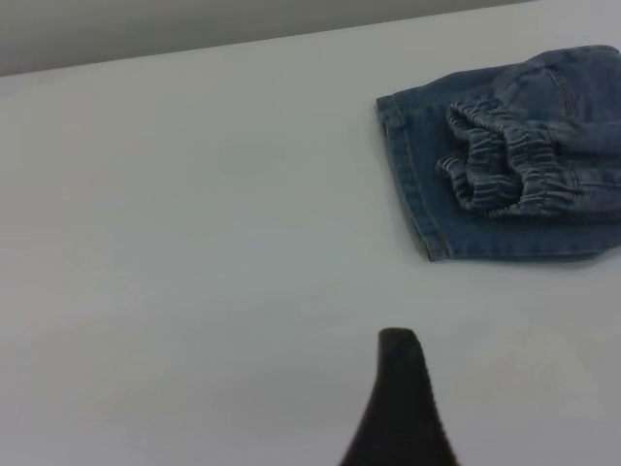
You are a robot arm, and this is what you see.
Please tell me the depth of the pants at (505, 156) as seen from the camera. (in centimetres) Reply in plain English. The z-distance from the camera to the pants at (505, 156) is 51.5 cm.
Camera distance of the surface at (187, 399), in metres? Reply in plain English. From the viewpoint of this photo, the surface at (187, 399) is 0.448 m away.
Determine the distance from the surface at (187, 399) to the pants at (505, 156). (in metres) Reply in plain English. Straight-line distance, the surface at (187, 399) to the pants at (505, 156): 0.329 m.
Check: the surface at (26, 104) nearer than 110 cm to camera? Yes
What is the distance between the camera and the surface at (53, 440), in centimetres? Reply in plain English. The z-distance from the camera to the surface at (53, 440) is 43.2 cm.
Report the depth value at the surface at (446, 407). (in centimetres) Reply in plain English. The estimated depth of the surface at (446, 407) from the camera is 43.8 cm.
